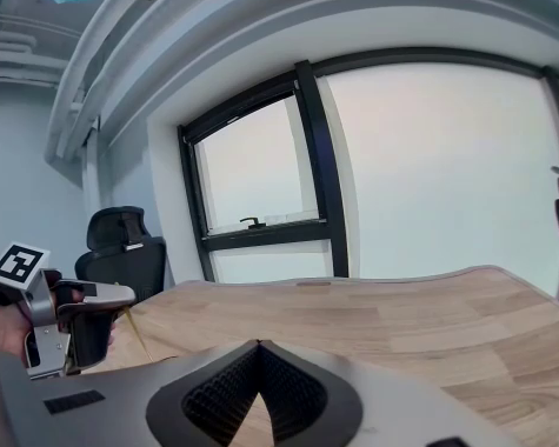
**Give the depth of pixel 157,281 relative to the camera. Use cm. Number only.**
82.4

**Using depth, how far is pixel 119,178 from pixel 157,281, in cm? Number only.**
91.3

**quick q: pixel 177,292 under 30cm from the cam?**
nope

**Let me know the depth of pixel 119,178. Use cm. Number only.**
107.3

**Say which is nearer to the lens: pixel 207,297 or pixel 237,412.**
pixel 237,412

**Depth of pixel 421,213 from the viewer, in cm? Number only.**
75.1

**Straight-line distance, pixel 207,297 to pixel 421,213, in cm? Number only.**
101.9

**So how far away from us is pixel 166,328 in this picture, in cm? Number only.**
38.0

